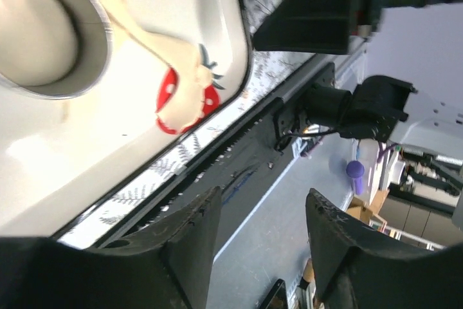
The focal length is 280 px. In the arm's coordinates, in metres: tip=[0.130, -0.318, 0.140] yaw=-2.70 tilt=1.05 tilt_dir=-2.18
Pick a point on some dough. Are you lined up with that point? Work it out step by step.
Dough: pixel (34, 37)
Going straight down, the gripper lands at: (125, 142)
Gap right in the picture ≈ -0.038 m
Gap up in the picture ≈ 0.076 m
Picture right, in the arm's axes = (cos(yaw), sin(yaw)) = (cos(-2.70), sin(-2.70)) = (-0.904, -0.427)
Picture up, in the arm's axes = (-sin(yaw), cos(yaw)) = (0.427, -0.904)
Move = gap right * picture right + gap up * picture up = -0.038 * (-0.904, -0.427) + 0.076 * (0.427, -0.904) = (0.067, -0.052) m
Goal = tip + move = (0.130, -0.318) + (0.067, -0.052) = (0.197, -0.370) m
Length of the move = sqrt(0.067^2 + (-0.052)^2) = 0.085 m
Lined up (within 0.02 m)? 0.085 >= 0.02, so no
